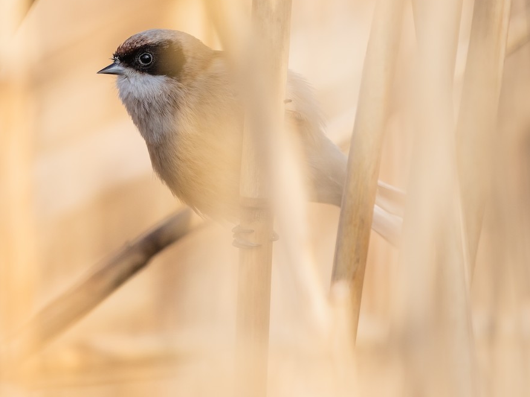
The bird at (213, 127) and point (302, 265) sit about 9.0 centimetres from each other.
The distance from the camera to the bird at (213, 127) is 28.8 centimetres.
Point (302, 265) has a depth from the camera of 20.6 centimetres.
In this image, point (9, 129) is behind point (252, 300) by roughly 8.0 centimetres.
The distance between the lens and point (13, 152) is 30.6 centimetres.
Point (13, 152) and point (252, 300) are 11.6 centimetres apart.
